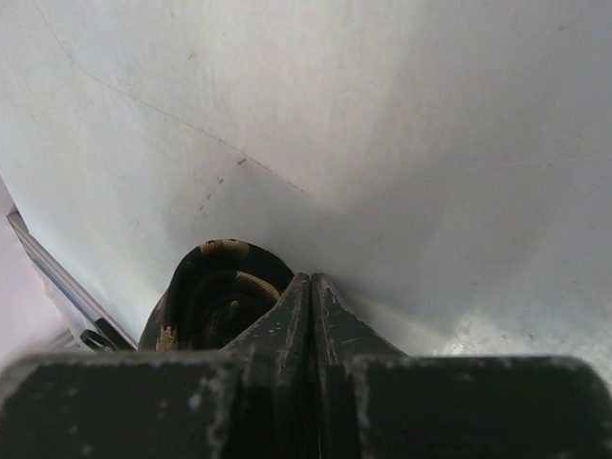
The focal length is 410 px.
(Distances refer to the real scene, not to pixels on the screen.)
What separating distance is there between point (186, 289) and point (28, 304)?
63.0 centimetres

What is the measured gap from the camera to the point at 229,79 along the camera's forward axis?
12.7 centimetres

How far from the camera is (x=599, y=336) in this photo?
0.297ft

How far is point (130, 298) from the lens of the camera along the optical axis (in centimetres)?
34.2

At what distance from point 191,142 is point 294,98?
0.06 metres

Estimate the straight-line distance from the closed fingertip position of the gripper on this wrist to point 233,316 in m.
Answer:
0.04

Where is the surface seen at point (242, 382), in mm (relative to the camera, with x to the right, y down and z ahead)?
(-5, 13, 34)

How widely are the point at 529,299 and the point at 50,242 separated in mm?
481

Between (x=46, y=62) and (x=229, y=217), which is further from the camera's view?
(x=46, y=62)

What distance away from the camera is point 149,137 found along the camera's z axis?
0.589ft

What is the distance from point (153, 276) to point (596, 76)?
0.861 feet

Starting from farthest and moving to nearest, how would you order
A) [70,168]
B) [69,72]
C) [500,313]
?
1. [70,168]
2. [69,72]
3. [500,313]

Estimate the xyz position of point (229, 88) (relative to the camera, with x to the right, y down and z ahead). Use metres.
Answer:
(-0.024, -0.044, 0.130)

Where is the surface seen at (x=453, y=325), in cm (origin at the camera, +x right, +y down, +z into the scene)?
(4.3, 2.8, 11.8)

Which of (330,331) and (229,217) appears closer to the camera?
(330,331)

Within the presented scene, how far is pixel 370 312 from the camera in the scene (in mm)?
141

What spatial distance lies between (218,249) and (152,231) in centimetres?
9.1

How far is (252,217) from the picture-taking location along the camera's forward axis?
6.25 inches

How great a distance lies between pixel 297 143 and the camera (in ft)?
0.40

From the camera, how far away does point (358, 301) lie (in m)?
0.14

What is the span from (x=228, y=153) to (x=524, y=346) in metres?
0.11

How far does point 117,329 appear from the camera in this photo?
44.7cm

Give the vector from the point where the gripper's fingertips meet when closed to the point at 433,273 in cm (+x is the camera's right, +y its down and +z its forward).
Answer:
(3.4, -0.6, -3.6)

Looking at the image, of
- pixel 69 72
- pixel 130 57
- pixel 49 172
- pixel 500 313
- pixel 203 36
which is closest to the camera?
pixel 500 313

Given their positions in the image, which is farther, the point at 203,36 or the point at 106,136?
the point at 106,136

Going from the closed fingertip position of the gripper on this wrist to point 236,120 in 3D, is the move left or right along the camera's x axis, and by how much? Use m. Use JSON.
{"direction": "left", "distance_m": 0.024}

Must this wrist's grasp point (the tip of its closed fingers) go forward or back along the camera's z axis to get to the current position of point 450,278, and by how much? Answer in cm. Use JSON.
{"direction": "back", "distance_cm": 3.9}
